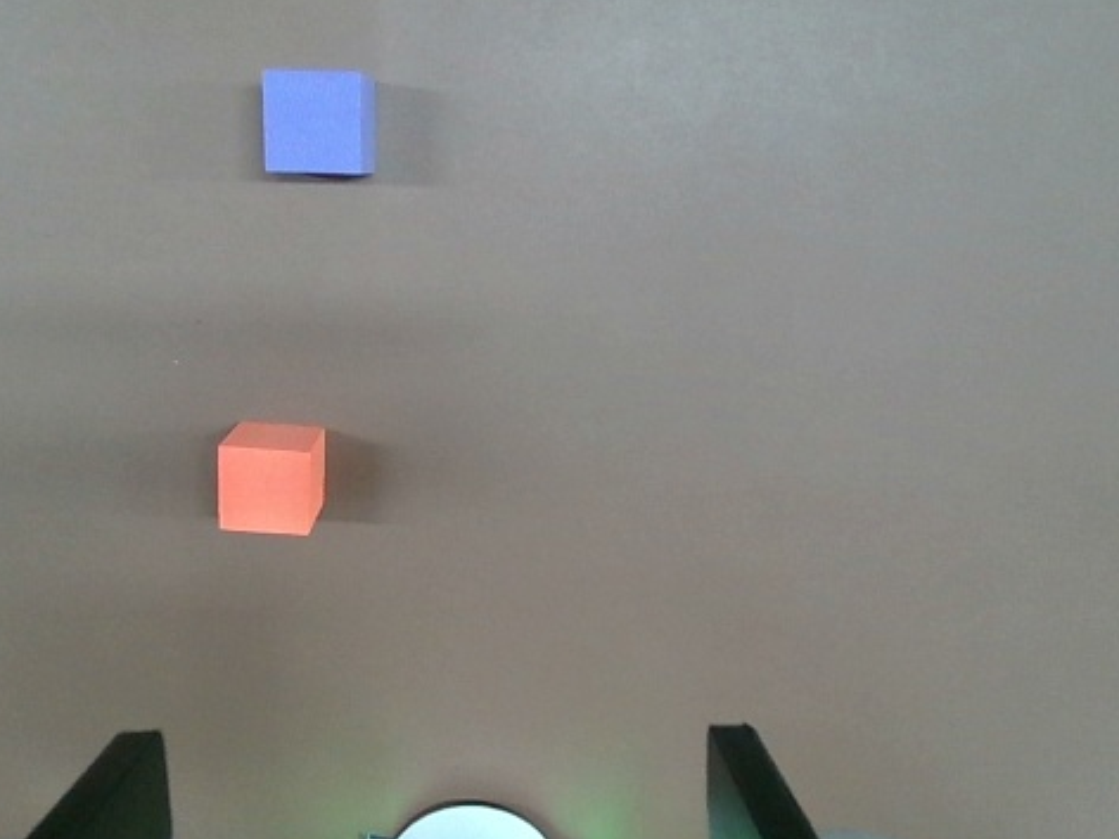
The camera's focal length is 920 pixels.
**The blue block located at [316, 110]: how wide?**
6.6 centimetres

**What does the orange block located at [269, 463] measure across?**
6.9 centimetres

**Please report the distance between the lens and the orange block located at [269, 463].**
61.2 centimetres

